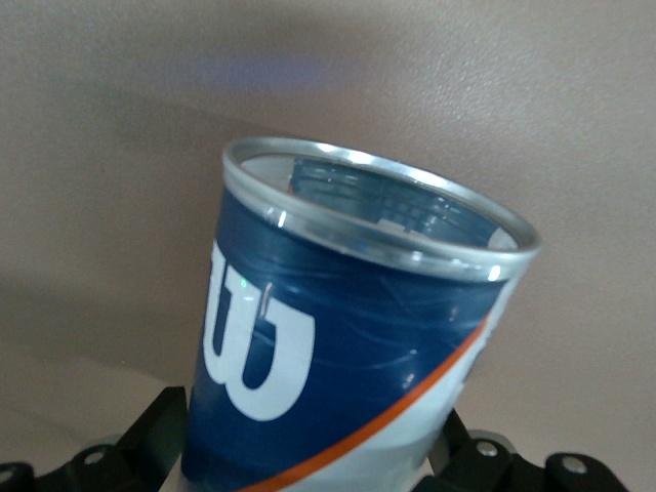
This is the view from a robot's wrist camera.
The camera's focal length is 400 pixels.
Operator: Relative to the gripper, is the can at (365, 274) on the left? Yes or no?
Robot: No.
